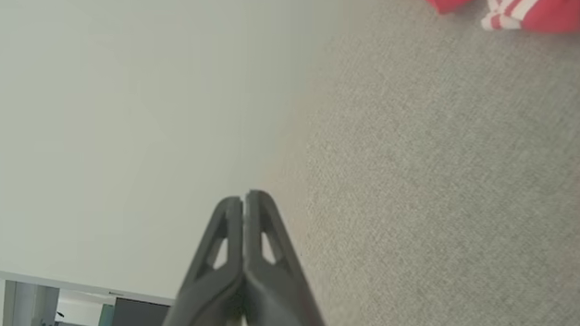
- distance from camera to the spot at (187, 316) (meters)? Answer in JSON.
- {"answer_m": 0.073}
- depth check: the spot at (495, 91) vs the spot at (337, 46), which is farther
Answer in JSON.
- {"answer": "spot at (337, 46)"}
- How much distance separates the camera from the spot at (196, 216) (meters)? Answer in JSON.
- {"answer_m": 0.988}
- depth of the spot at (161, 105)
[meters] Answer in JSON.
- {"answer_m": 0.836}
- Depth to the spot at (495, 171), please. [meters] Answer in JSON.
- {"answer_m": 0.207}
- I'd like to know the distance between the spot at (90, 277) and the spot at (161, 105). [meters] Answer in JSON.
- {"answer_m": 0.483}
- Does the spot at (90, 277) fall at a range of less than 2 m from the camera? Answer in JSON.
- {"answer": true}
